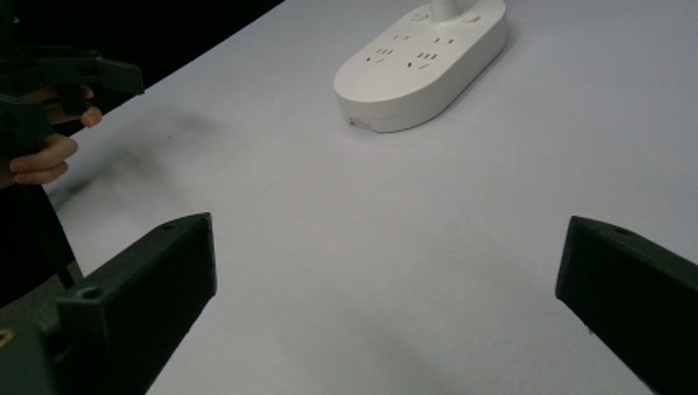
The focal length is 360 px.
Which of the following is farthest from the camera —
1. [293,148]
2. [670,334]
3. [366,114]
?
[293,148]

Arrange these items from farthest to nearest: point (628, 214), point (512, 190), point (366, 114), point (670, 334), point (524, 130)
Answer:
point (366, 114), point (524, 130), point (512, 190), point (628, 214), point (670, 334)

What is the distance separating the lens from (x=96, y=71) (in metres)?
0.314

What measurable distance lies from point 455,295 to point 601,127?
0.143 m

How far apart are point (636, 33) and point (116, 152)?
0.515m

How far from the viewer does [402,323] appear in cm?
17.6

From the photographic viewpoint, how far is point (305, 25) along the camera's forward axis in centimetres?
49.8

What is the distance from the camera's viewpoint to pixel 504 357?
0.152 metres

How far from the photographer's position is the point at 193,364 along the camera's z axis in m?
0.197

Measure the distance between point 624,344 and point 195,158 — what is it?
348 millimetres

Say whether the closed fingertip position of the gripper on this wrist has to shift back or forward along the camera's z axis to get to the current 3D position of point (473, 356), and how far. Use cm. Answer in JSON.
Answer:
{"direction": "forward", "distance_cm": 4.4}

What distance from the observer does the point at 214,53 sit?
1.780ft

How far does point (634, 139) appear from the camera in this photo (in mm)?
204

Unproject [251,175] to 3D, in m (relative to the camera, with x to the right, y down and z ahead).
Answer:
(-0.081, -0.020, 0.298)

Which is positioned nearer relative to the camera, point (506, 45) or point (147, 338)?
point (147, 338)

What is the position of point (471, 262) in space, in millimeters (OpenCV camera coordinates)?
(65, 33, 186)

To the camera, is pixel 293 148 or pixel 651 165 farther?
pixel 293 148

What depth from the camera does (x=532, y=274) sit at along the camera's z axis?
0.562 ft

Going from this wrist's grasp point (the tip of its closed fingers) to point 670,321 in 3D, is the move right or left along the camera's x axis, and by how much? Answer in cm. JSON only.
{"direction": "right", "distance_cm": 4.8}

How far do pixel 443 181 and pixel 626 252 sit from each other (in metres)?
0.160

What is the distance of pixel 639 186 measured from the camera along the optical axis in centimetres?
18.4

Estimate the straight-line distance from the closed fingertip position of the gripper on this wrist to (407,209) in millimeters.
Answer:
114

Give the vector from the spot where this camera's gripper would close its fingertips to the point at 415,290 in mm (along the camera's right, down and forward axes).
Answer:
(26, 39, 72)

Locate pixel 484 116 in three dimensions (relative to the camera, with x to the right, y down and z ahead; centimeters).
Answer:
(9.9, -6.0, 25.7)

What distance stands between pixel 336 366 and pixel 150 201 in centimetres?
24.0

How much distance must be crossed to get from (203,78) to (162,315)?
484 mm

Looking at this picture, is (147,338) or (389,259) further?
(389,259)
